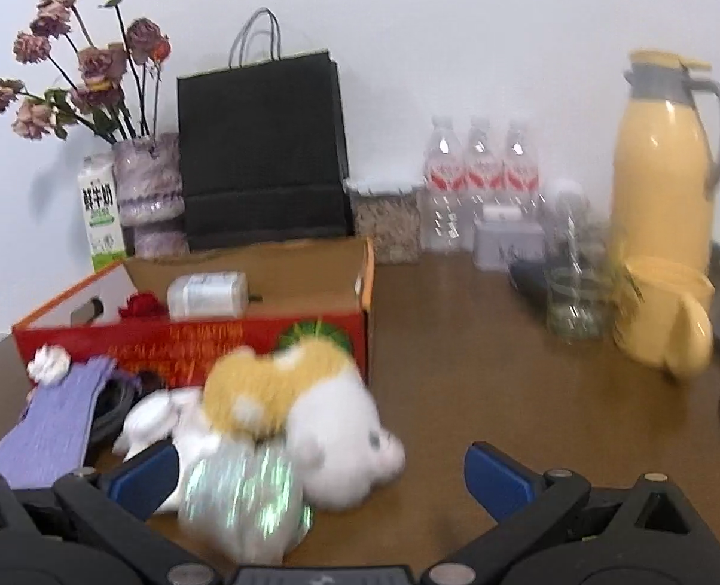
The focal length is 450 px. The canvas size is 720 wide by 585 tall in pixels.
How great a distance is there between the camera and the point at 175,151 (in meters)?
0.668

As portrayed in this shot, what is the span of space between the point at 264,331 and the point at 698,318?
13.63 inches

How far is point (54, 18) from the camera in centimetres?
42.9

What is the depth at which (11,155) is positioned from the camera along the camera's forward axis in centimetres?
77.2

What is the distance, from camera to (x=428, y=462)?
0.257 m

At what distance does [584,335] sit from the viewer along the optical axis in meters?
0.400

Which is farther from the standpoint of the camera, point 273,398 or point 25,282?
point 25,282

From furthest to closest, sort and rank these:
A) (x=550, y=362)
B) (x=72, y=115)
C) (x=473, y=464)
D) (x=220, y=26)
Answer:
(x=220, y=26) > (x=72, y=115) > (x=550, y=362) > (x=473, y=464)

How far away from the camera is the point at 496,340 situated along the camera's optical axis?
1.347ft

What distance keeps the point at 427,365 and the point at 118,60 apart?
0.597m

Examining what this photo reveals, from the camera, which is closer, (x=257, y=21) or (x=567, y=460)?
(x=567, y=460)

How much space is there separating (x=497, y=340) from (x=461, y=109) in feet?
1.425

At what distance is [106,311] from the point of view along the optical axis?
0.474 m

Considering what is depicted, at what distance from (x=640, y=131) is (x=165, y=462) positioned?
0.533 metres

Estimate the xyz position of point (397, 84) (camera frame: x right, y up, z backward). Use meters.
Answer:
(0.066, 0.342, -0.674)

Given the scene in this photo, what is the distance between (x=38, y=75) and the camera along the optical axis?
0.700 metres

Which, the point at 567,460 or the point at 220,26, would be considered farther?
the point at 220,26

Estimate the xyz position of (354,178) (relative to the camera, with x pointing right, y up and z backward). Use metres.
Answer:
(-0.007, 0.192, -0.732)

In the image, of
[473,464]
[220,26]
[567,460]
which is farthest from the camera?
[220,26]

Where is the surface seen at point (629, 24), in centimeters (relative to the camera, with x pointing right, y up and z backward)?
(48.4, 48.9, -57.7)

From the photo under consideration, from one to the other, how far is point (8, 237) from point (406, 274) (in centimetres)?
95.8

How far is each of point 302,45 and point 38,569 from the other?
772mm

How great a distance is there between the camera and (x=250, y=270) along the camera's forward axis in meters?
0.532
